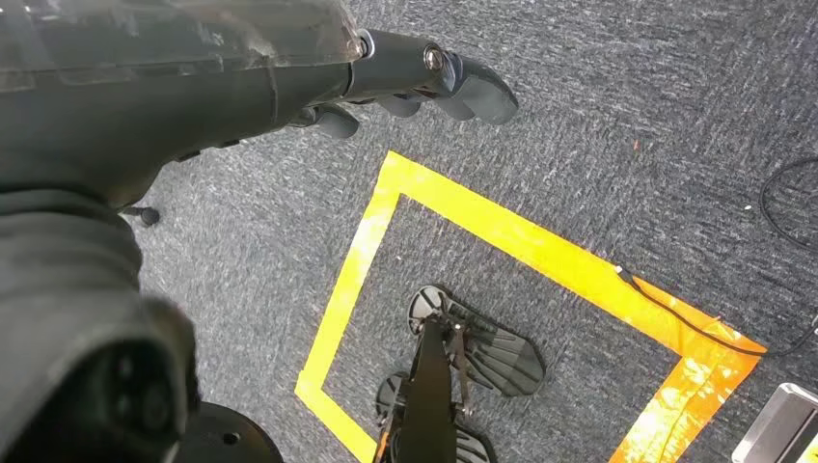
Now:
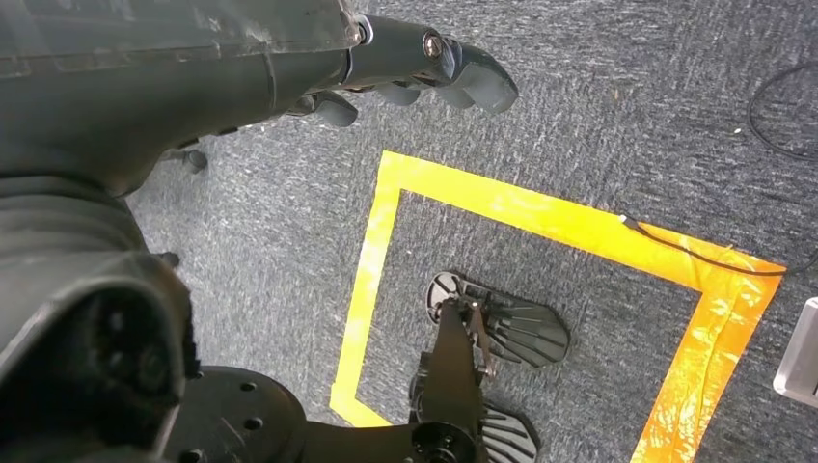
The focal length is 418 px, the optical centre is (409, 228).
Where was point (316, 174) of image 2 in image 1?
[316, 159]
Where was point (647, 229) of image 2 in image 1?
[641, 284]
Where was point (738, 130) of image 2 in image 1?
[748, 207]
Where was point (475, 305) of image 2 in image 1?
[457, 327]
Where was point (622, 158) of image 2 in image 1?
[629, 210]
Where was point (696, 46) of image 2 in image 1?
[724, 114]
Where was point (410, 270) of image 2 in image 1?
[397, 276]
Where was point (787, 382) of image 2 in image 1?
[747, 456]
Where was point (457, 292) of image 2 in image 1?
[441, 309]
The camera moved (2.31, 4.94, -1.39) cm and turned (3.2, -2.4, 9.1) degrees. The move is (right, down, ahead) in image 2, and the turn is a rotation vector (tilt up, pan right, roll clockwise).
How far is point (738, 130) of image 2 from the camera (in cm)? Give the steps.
Same point in image 1: (748, 207)
Lens distortion: small
With the camera's turn undone = (748, 207) rotated by (-3.2, 2.4, -9.1) degrees = (770, 174)
Disparity in y = 174 - 130 = 44 px
Pixels from centre = 174 - 228 = -54 px
Depth = (focal length * move down - pixels from centre * move ahead) / disparity = (418 * 4.94 - (-54) * (-1.39)) / 44 = (2064.92 - 75.06) / 44 = 1989.86 / 44 = 45.2 cm
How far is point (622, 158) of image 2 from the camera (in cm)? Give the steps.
Same point in image 1: (629, 210)
Lens distortion: small
With the camera's turn undone = (629, 210) rotated by (-3.2, 2.4, -9.1) degrees = (647, 196)
Disparity in y = 196 - 158 = 38 px
Pixels from centre = 196 - 228 = -32 px
Depth = (focal length * move down - pixels from centre * move ahead) / disparity = (418 * 4.94 - (-32) * (-1.39)) / 38 = (2064.92 - 44.48) / 38 = 2020.44 / 38 = 53.2 cm
